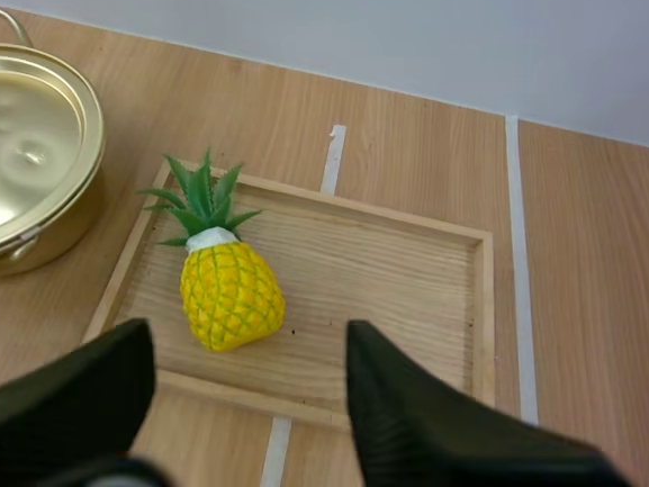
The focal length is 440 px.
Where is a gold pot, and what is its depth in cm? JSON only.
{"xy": [6, 161], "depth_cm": 26.9}
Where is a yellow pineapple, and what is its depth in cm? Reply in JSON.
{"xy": [224, 279], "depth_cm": 25.4}
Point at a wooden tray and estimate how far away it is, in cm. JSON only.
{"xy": [409, 283], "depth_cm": 32.6}
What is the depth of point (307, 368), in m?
0.290
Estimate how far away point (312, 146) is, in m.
0.388
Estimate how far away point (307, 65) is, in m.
0.425
